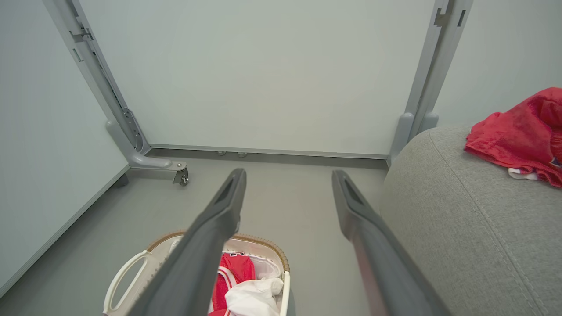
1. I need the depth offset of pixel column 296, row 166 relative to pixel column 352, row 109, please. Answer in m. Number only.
0.195
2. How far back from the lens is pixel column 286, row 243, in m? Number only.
0.615
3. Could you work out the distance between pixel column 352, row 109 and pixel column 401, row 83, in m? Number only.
0.149
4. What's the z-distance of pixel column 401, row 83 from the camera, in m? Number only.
0.611
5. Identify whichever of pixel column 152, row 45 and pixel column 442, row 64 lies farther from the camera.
pixel column 152, row 45
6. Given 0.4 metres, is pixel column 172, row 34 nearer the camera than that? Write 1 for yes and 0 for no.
0
